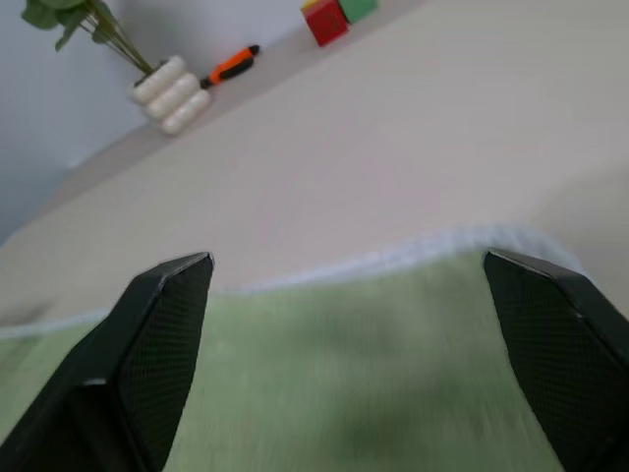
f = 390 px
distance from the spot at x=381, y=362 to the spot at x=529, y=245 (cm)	7.2
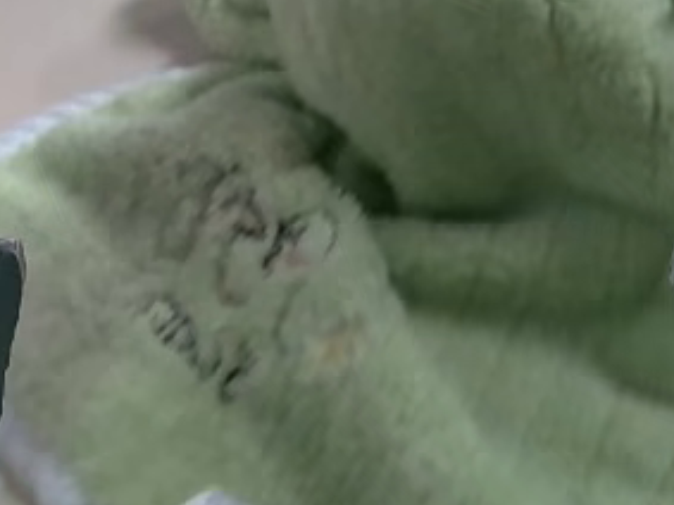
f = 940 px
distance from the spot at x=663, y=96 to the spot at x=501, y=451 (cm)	7.3
